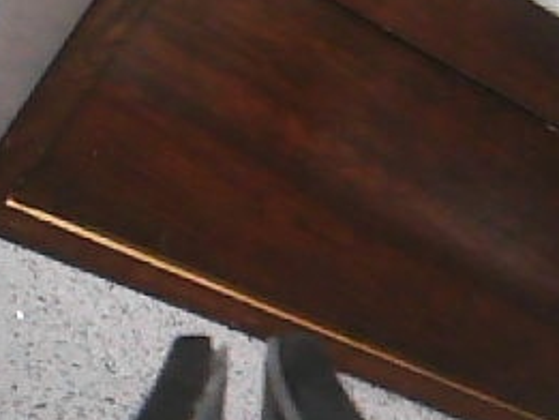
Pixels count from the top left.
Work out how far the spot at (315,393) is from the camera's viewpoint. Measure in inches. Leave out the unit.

3.9

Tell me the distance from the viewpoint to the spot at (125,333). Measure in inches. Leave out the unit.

12.7

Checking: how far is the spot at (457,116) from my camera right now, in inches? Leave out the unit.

12.3

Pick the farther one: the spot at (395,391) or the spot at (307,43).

spot at (395,391)

